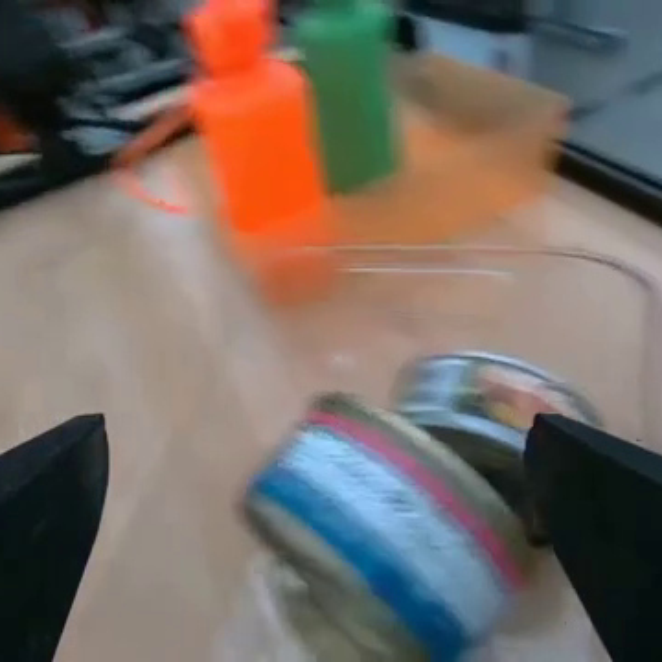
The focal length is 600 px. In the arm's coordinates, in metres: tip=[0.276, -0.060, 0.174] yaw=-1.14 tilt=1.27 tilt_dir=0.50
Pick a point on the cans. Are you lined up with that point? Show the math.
Cans: pixel (392, 506)
Spot straight below the gripper: (365, 610)
Offset right in the image ≈ 0.011 m
Offset up in the image ≈ 0.020 m
Image right, in the arm's axes = (cos(yaw), sin(yaw)) = (cos(-1.14), sin(-1.14)) = (0.418, -0.909)
Image up, in the arm's axes = (-sin(yaw), cos(yaw)) = (0.909, 0.418)
Move = offset right * image right + offset up * image up = 0.011 * (0.418, -0.909) + 0.020 * (0.909, 0.418) = (0.023, -0.002) m
Target = tip + move = (0.276, -0.060) + (0.023, -0.002) = (0.299, -0.062) m
Distance to move = sqrt(0.023^2 + (-0.002)^2) = 0.023 m
Lined up (within 0.02 m)? 0.023 >= 0.02, so no
